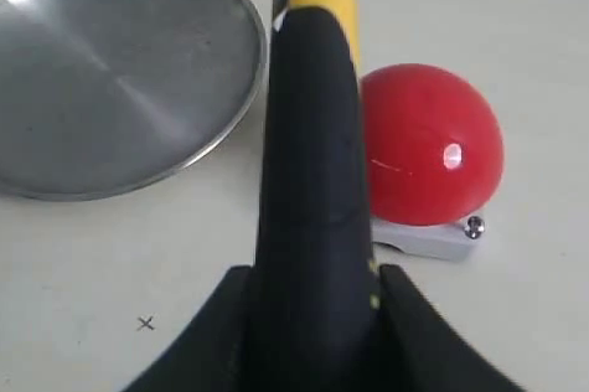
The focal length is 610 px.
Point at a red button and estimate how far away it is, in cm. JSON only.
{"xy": [431, 144], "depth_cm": 27.0}
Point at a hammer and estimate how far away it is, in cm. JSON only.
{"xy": [317, 52], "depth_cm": 10.9}
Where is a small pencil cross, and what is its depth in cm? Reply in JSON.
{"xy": [145, 324], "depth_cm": 29.7}
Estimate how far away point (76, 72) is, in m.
0.39
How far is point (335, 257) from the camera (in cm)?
9.0
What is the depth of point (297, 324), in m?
0.09
